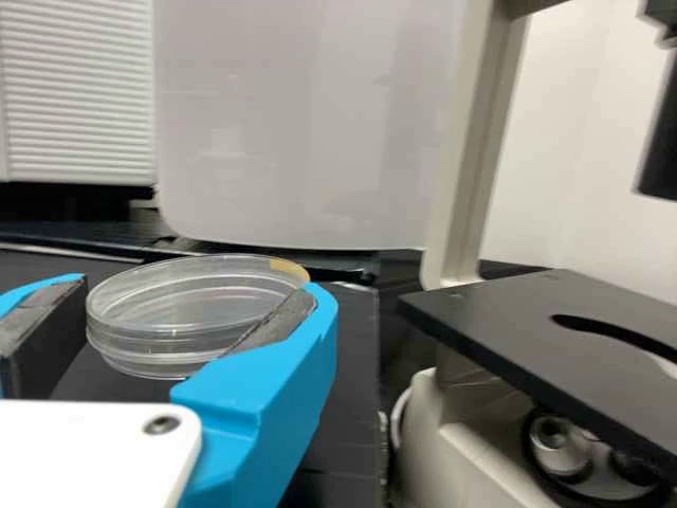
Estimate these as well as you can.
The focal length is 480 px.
Prompt: Depth reading at the spot at (572, 489)?
A: 22.0 centimeters
B: 42.0 centimeters
C: 11.5 centimeters
Response: A

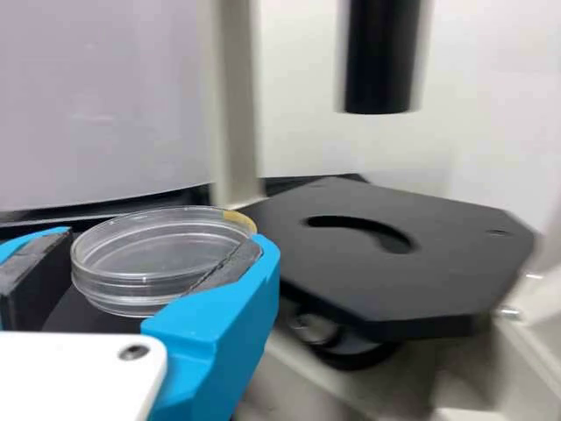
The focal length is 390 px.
Prompt: Depth reading at the spot at (75, 205)?
A: 79.9 centimeters
B: 145.4 centimeters
C: 43.9 centimeters
D: 24.1 centimeters
Response: C

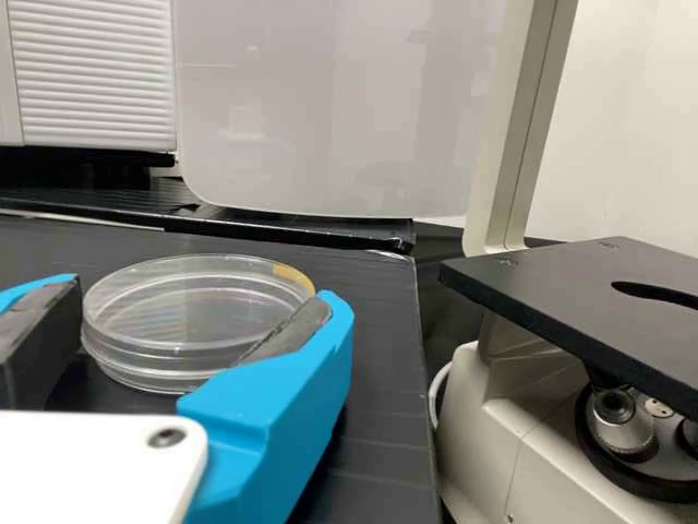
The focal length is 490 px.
Prompt: Depth reading at the spot at (676, 492)?
A: 19.6 centimeters
B: 40.9 centimeters
Response: A

